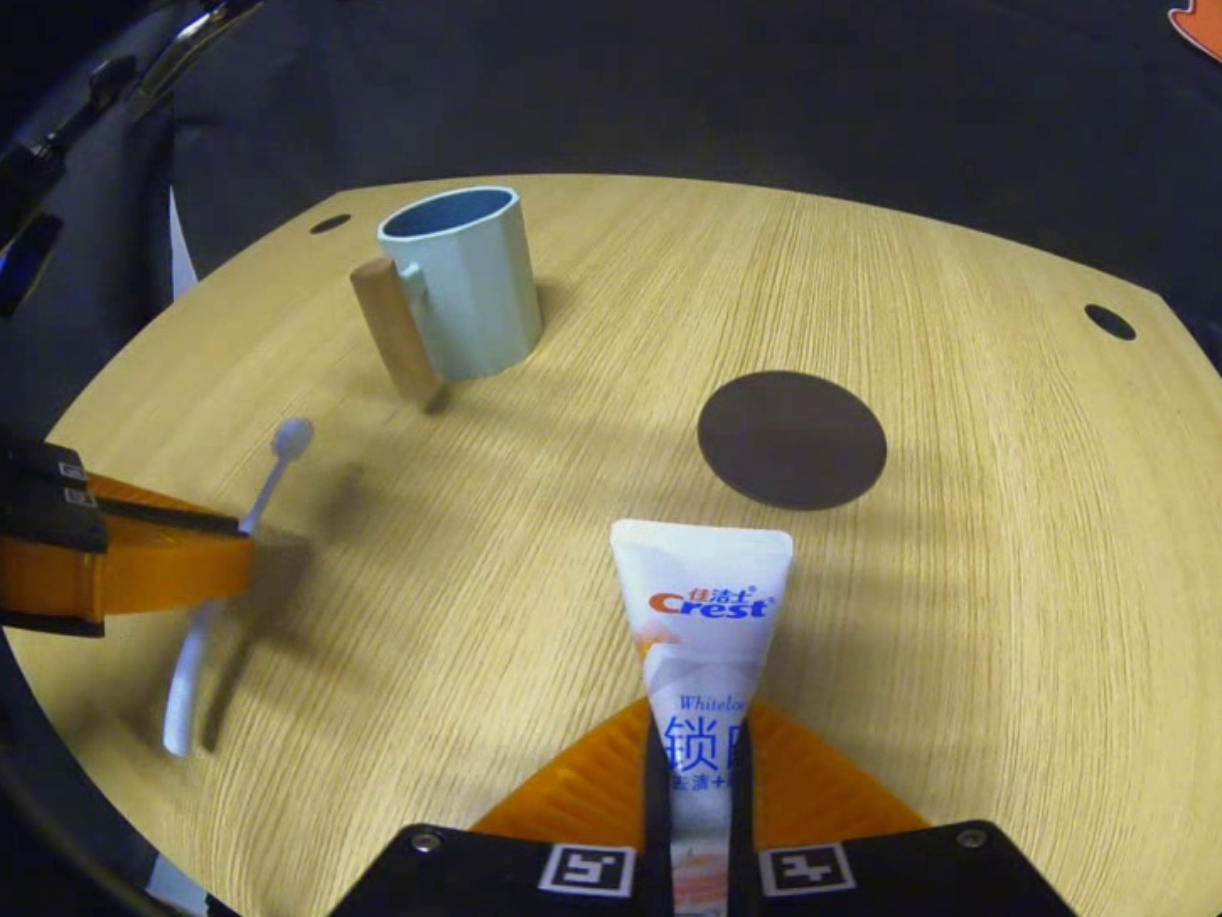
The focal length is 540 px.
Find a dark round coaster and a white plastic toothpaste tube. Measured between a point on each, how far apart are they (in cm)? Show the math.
Dark round coaster: pixel (794, 442), depth ≈ 24.2 cm
White plastic toothpaste tube: pixel (705, 573), depth ≈ 13.1 cm
Gap in the image plane ≈ 6.2 cm
Depth gap = 24.2 - 13.1 = 11.1 cm
Total distance = sqrt(gap in the image plane^2 + depth gap^2) = sqrt(6.2^2 + 11.1^2) = 12.7 cm
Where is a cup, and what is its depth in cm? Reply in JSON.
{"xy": [450, 236], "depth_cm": 20.3}
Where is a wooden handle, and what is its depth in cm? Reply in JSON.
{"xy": [375, 282], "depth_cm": 17.7}
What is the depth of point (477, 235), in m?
0.21
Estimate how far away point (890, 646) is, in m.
0.18
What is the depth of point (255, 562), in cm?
19.1
